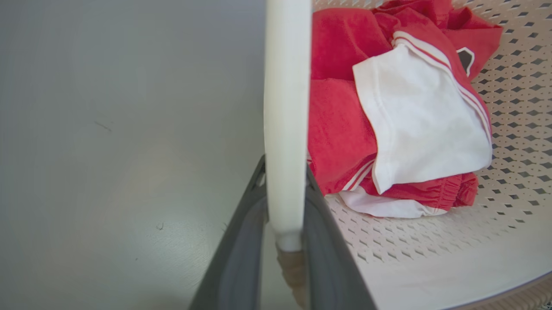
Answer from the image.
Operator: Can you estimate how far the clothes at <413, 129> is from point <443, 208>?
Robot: 8.8 centimetres.
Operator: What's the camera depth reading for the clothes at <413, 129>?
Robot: 14.2 centimetres.
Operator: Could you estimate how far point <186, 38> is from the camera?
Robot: 22.8 centimetres.
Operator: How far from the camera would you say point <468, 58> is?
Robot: 16.7 centimetres.
